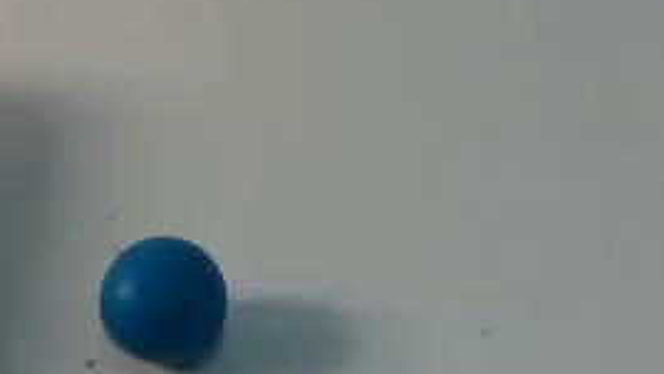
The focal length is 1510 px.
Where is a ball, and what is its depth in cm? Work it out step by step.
Pixel: (164, 295)
Endpoints: (145, 360), (182, 239)
Apparent size = sqrt((182 - 145)^2 + (360 - 239)^2) = 127 px
Physical size: about 3.9 cm
Distance from the camera = focal length * physical size / apparent size = 1510 * 3.9 / 127 = 46.4 cm
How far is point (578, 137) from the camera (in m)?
0.555
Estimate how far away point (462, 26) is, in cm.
60.7
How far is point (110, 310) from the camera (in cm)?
46.6
